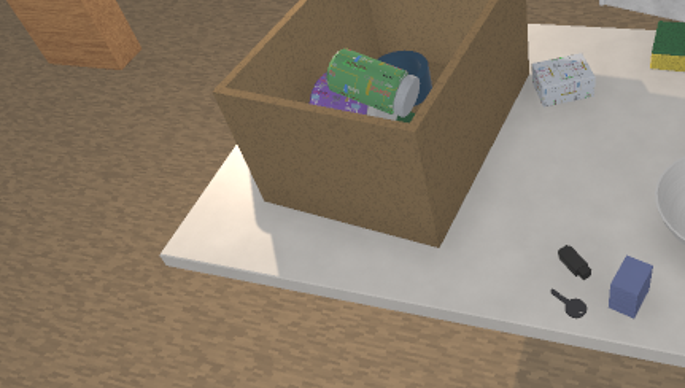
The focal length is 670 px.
distance camera the point at (537, 35)
A: 120 centimetres B: 70 centimetres

A

Estimate the camera's range to the block at (630, 287).
A: 114 centimetres B: 50 centimetres C: 172 centimetres D: 75 centimetres

D

Tell me the distance from the viewpoint to the jar at (372, 83).
A: 13 centimetres B: 25 centimetres C: 48 centimetres D: 92 centimetres

D

Find the distance between the plug at (574, 261) and the camera.
A: 166 centimetres B: 329 centimetres C: 84 centimetres D: 42 centimetres

C

Let me check the distance from the block at (630, 287) to the point at (275, 129).
A: 49 centimetres B: 31 centimetres

A

How much is the distance from the point at (388, 132) to the plug at (574, 261)?
A: 29 centimetres B: 14 centimetres

A

If I'm looking through this camera, how far away is the point at (388, 132)?
A: 37 centimetres B: 79 centimetres C: 54 centimetres

B

Check which of the point at (347, 140) and the point at (255, 352) is farther from the camera.
A: the point at (255, 352) B: the point at (347, 140)

A

